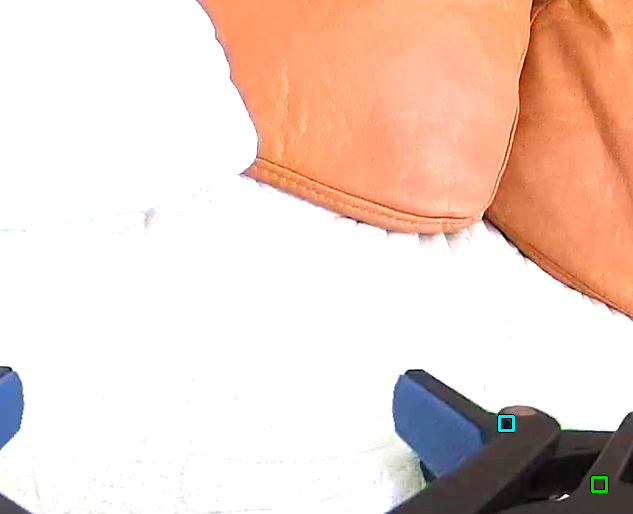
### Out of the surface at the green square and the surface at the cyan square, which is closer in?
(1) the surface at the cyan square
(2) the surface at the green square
(2)

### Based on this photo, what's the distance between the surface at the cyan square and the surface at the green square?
3 centimetres

